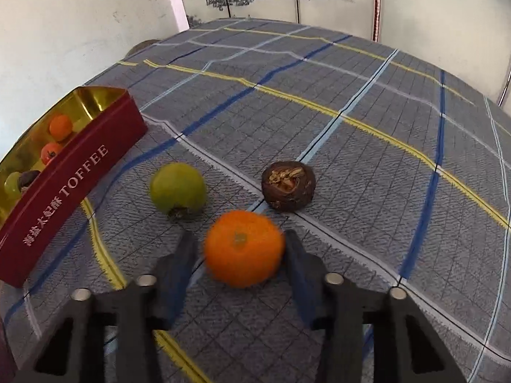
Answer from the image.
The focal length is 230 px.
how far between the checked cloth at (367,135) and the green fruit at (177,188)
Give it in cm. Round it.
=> 16
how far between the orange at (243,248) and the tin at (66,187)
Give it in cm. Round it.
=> 17
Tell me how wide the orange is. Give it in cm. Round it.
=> 4
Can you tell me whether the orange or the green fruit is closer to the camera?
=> orange
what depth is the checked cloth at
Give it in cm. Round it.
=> 17
